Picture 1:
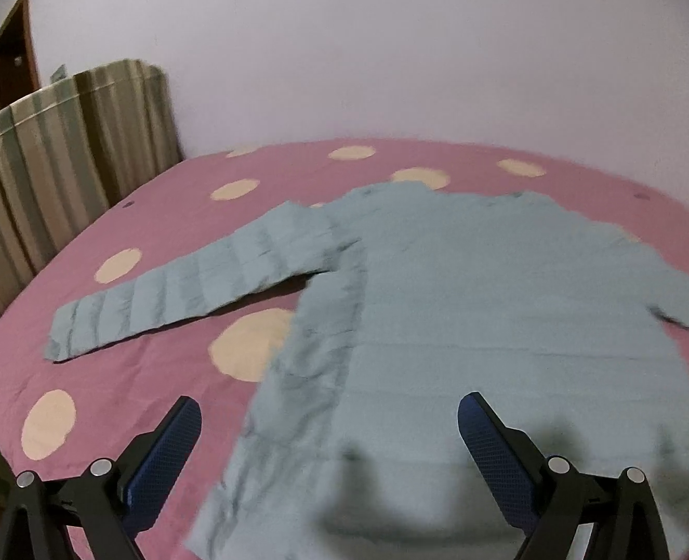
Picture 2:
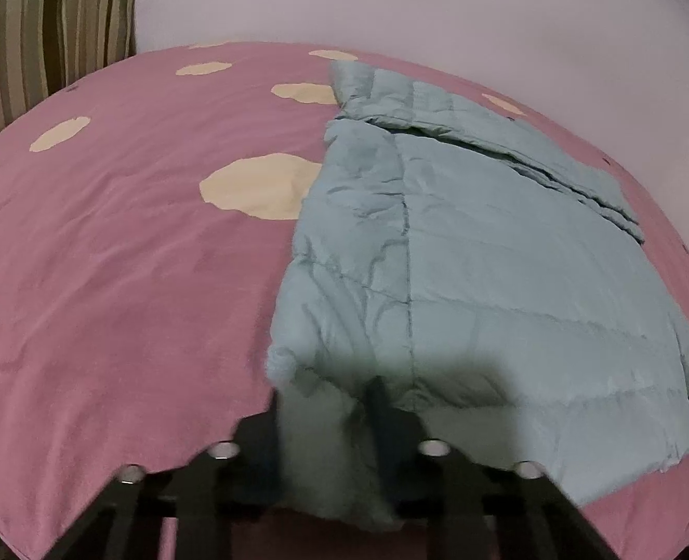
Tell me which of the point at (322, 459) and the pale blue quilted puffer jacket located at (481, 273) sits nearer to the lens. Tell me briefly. The point at (322, 459), it seems.
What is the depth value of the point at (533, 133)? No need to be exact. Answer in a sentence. Its depth is about 40 centimetres.
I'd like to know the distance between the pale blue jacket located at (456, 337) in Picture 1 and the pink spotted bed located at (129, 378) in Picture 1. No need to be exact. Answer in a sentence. It comes to 30 centimetres.
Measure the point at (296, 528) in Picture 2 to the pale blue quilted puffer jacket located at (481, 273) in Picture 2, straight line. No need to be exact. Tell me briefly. Approximately 14 centimetres.
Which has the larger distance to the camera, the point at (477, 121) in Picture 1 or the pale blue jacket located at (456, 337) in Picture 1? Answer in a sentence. I'd go with the point at (477, 121) in Picture 1.
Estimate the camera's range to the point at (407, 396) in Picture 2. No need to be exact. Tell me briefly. 12 centimetres, roughly.
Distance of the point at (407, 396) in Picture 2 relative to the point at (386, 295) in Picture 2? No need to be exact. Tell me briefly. About 4 centimetres, straight-line.
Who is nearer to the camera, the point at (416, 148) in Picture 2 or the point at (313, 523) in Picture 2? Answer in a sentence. That would be the point at (313, 523) in Picture 2.
